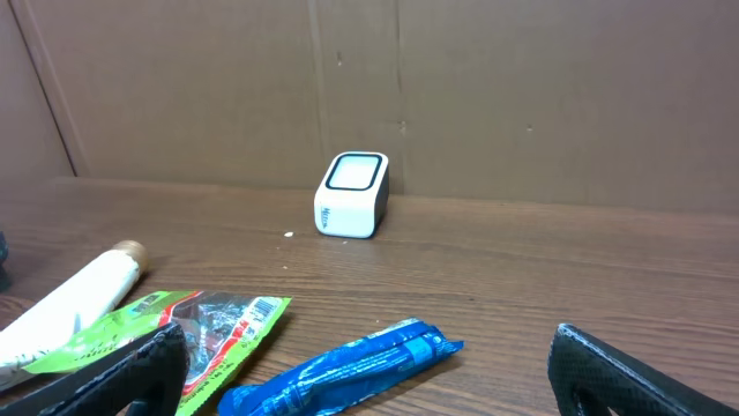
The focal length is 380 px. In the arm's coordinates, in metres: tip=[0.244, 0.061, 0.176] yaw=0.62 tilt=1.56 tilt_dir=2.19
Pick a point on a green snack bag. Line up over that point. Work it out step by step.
Green snack bag: pixel (224, 319)
Spot straight below the gripper: below the picture
Offset right in the picture ≈ -0.145 m
Offset up in the picture ≈ 0.200 m
Picture right, in the arm's axes = (cos(yaw), sin(yaw)) = (cos(0.62), sin(0.62)) = (0.814, 0.581)
Picture up, in the arm's axes = (-sin(yaw), cos(yaw)) = (-0.581, 0.814)
Move = offset right × picture right + offset up × picture up = -0.145 × (0.814, 0.581) + 0.200 × (-0.581, 0.814) = (-0.234, 0.079) m
Goal = tip + move = (0.244, 0.061) + (-0.234, 0.079) = (0.010, 0.140) m
Length of the move = √((-0.234)² + 0.079²) = 0.247 m
Lined up already (within 0.02 m)? 0.247 ≥ 0.02, so no
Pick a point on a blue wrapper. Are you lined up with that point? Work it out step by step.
Blue wrapper: pixel (358, 370)
Spot straight below the gripper: below the picture
Offset right in the picture ≈ -0.017 m
Offset up in the picture ≈ 0.126 m
Picture right, in the arm's axes = (cos(yaw), sin(yaw)) = (cos(0.62), sin(0.62)) = (0.814, 0.581)
Picture up, in the arm's axes = (-sin(yaw), cos(yaw)) = (-0.581, 0.814)
Move = offset right × picture right + offset up × picture up = -0.017 × (0.814, 0.581) + 0.126 × (-0.581, 0.814) = (-0.087, 0.093) m
Goal = tip + move = (0.244, 0.061) + (-0.087, 0.093) = (0.157, 0.154) m
Length of the move = √((-0.087)² + 0.093²) = 0.127 m
Lined up (within 0.02 m)? 0.127 ≥ 0.02, so no
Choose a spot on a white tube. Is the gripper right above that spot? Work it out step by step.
White tube: pixel (88, 295)
Spot straight below the gripper: below the picture
Offset right in the picture ≈ -0.304 m
Offset up in the picture ≈ 0.242 m
Picture right, in the arm's axes = (cos(yaw), sin(yaw)) = (cos(0.62), sin(0.62)) = (0.814, 0.581)
Picture up, in the arm's axes = (-sin(yaw), cos(yaw)) = (-0.581, 0.814)
Move = offset right × picture right + offset up × picture up = -0.304 × (0.814, 0.581) + 0.242 × (-0.581, 0.814) = (-0.388, 0.020) m
Goal = tip + move = (0.244, 0.061) + (-0.388, 0.020) = (-0.144, 0.081) m
Length of the move = √((-0.388)² + 0.020²) = 0.389 m
Lined up (within 0.02 m)? 0.389 ≥ 0.02, so no
